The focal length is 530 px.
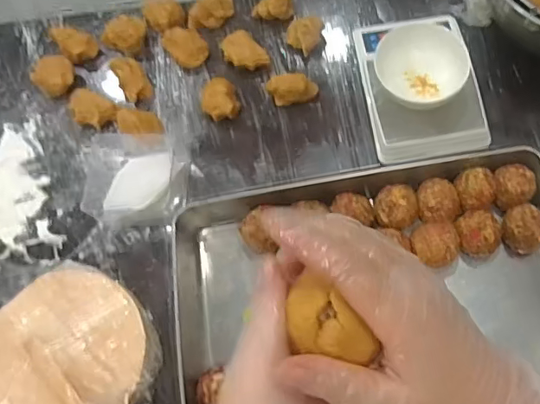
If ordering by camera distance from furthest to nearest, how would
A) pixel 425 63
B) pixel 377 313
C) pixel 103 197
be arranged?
pixel 103 197, pixel 425 63, pixel 377 313

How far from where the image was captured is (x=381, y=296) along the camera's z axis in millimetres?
253

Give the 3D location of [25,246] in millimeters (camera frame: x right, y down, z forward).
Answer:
(-277, 54, 723)

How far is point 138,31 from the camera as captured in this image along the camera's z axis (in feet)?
2.568

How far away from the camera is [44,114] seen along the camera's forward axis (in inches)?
30.93

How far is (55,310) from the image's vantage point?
655mm

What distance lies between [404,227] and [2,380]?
1.487ft

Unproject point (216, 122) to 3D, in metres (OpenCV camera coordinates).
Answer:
(-0.060, -0.105, 0.734)

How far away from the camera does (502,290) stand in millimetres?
582

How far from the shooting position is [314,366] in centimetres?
24.9

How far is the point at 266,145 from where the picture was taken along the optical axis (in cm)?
71.1

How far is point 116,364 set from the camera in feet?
2.028

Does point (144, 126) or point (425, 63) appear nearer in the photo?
point (425, 63)

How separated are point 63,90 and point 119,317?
12.81 inches

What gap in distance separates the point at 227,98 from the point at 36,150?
25.1 cm

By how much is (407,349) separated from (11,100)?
27.80 inches

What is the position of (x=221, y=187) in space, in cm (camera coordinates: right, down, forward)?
(-5.3, -1.9, 70.9)

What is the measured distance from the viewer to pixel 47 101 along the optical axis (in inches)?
31.15

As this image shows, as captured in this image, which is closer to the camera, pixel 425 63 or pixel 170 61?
pixel 425 63

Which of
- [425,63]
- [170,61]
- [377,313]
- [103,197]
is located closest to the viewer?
[377,313]

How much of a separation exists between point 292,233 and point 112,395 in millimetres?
421

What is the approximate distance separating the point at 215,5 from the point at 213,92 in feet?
0.466

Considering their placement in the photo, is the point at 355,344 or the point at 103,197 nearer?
the point at 355,344
